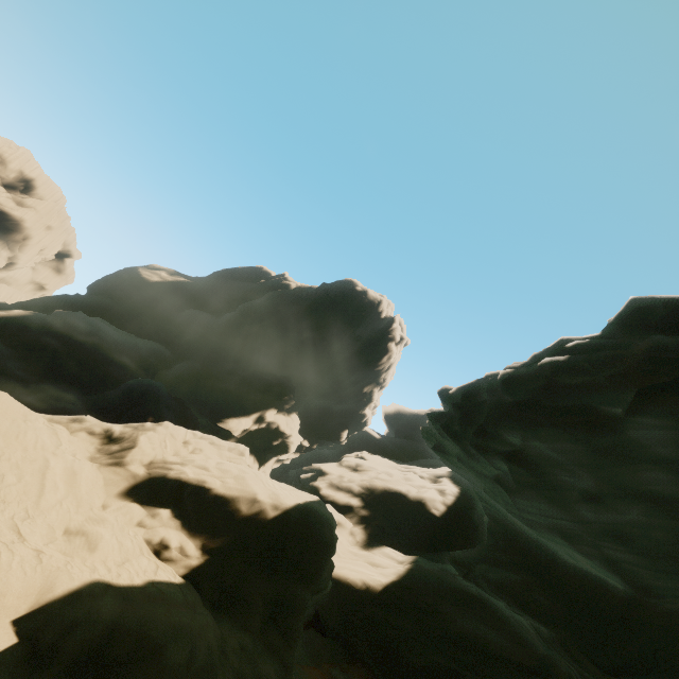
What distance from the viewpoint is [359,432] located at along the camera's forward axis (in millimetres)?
59062

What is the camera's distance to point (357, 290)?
4278cm

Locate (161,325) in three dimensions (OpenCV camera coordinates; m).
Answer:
(-21.92, -1.77, 41.88)

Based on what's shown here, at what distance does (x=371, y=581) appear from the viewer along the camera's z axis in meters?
20.9

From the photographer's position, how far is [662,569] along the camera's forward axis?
40.3ft

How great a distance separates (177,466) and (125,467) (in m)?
1.45

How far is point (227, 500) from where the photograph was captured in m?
10.2

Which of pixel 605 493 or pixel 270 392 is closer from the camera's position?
pixel 605 493

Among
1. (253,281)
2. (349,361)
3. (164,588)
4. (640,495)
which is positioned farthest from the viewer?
(253,281)

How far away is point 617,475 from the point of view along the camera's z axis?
33.9ft

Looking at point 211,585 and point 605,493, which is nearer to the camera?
point 211,585

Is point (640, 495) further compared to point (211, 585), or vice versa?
point (640, 495)

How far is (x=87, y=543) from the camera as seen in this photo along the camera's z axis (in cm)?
727

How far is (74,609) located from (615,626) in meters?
18.9

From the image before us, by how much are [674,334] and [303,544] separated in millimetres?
12919

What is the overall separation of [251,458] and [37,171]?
8625 cm

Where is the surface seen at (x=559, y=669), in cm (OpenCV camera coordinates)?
(1039, 1559, 1602)

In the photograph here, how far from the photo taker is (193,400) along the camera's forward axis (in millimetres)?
30688

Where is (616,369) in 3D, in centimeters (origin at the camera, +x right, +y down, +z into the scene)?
(724, 79, 886)

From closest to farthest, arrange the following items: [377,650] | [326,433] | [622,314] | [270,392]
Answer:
[622,314] → [377,650] → [270,392] → [326,433]

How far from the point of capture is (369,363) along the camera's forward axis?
43.1m

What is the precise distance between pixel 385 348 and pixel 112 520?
37.8 m

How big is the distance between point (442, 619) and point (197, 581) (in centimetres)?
1682
